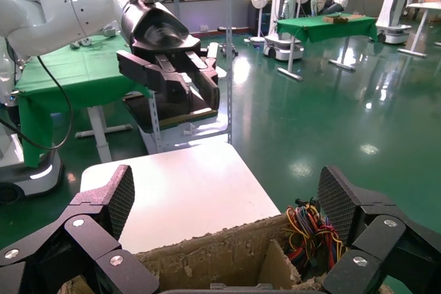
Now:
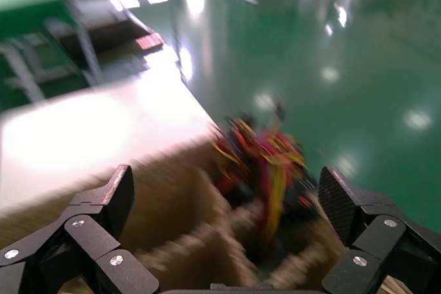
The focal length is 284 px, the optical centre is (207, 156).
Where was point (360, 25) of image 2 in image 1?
[400, 105]
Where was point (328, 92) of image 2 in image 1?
[369, 167]
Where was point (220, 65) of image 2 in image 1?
[263, 133]
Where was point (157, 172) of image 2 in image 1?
[238, 235]
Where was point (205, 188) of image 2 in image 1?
[276, 253]
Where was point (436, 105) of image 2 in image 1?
out of view
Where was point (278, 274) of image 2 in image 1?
out of view
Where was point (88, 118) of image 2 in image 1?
[155, 176]
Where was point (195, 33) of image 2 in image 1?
[241, 102]
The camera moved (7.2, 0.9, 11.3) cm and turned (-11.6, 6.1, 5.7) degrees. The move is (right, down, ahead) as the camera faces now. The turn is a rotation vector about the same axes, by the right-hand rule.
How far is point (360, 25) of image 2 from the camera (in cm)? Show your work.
Match in image 1: (400, 105)
Lens distortion: small
Corrected for the turn = (400, 105) rotated by (11.6, -6.1, -5.7) degrees = (360, 30)
Parallax in y = 30 - 25 = 5 px, too small to triangulate
Depth by eye ≈ 286.3 cm
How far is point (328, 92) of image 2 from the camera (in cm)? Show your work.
Match in image 1: (369, 167)
Lens distortion: small
Corrected for the turn = (369, 167) rotated by (11.6, -6.1, -5.7) degrees = (331, 96)
Parallax in y = 96 - 92 = 4 px, too small to triangulate
Depth by eye ≈ 206.6 cm
